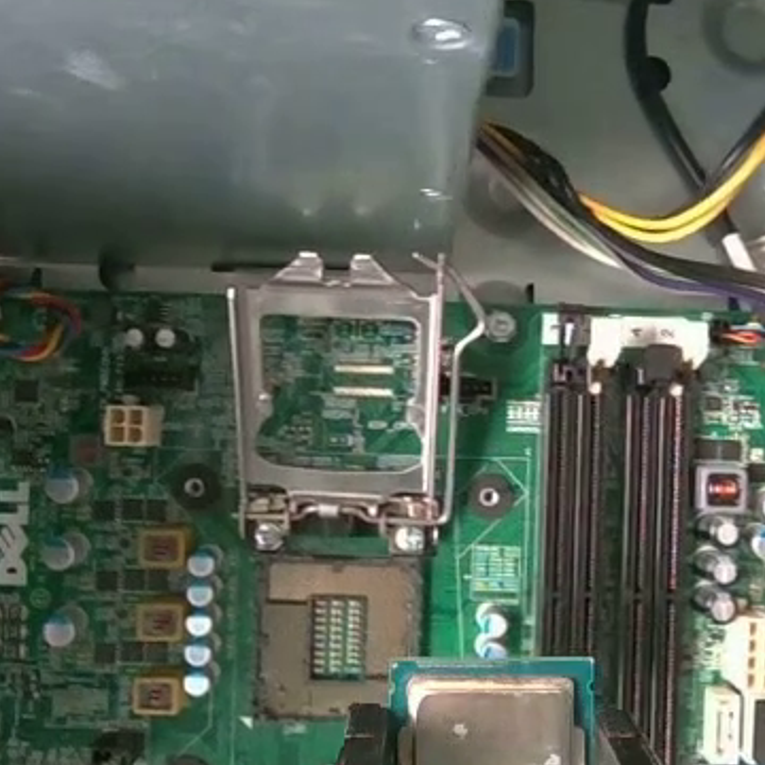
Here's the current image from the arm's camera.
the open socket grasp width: 4 centimetres
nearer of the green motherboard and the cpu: the cpu
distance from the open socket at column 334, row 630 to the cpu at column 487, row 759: 7 centimetres
